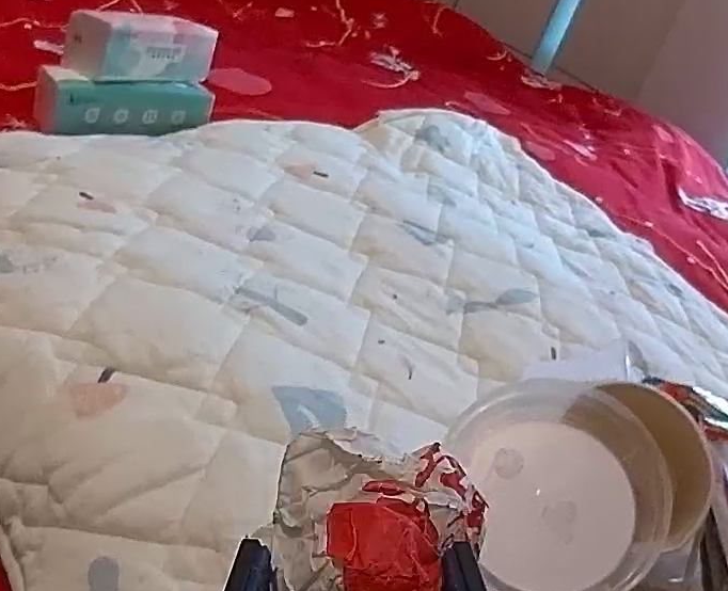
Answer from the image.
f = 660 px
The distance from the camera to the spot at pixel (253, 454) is 26.6 centimeters.
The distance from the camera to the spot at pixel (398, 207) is 58.0 centimeters.
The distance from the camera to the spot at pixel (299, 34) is 121.9 centimeters.
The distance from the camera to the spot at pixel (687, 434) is 24.7 centimeters.
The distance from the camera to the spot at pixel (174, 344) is 30.6 centimeters.
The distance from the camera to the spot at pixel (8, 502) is 23.8 centimeters.
